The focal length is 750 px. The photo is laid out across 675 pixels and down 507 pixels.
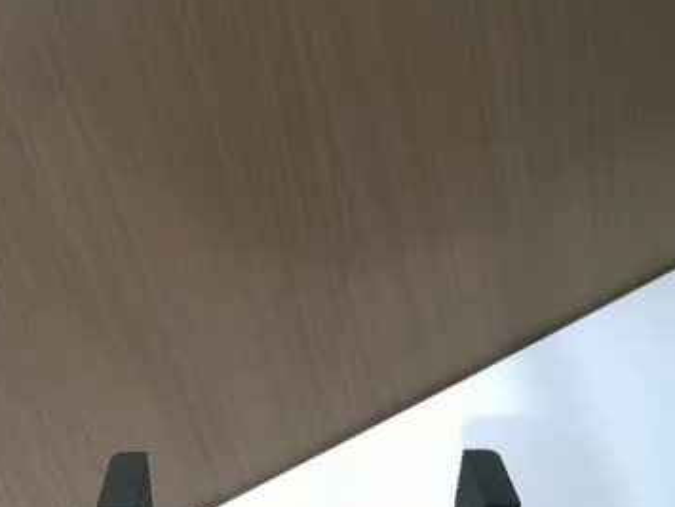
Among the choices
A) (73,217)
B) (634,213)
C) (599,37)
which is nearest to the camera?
(73,217)

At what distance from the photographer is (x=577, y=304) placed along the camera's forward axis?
1.716 feet

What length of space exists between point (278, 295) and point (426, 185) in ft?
0.353

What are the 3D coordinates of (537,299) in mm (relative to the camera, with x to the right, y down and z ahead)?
(131, 31, 504)

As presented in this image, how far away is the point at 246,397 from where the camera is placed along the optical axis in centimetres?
41.0

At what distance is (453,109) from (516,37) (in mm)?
56

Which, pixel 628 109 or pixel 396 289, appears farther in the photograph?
pixel 628 109

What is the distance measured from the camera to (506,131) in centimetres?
45.7

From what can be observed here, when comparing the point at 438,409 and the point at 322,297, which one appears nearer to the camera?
the point at 322,297

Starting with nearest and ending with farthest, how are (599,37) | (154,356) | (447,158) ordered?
(154,356) → (447,158) → (599,37)

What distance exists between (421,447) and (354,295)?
0.095 meters

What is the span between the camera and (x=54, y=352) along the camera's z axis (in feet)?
1.150

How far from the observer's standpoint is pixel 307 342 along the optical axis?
42.2 centimetres

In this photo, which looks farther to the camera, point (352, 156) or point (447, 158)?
point (447, 158)

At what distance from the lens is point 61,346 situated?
0.351 meters

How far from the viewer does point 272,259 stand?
0.400 metres

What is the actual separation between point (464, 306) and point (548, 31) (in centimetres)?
16.8

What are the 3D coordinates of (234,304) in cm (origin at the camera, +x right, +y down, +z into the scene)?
(-5.5, 2.8, 39.4)

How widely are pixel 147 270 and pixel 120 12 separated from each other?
0.119 meters

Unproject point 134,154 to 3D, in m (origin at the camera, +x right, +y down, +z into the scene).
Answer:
(-0.096, -0.046, 0.351)

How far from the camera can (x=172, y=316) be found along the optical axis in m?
0.378

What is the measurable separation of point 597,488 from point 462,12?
0.258 m

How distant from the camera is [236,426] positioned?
16.16 inches
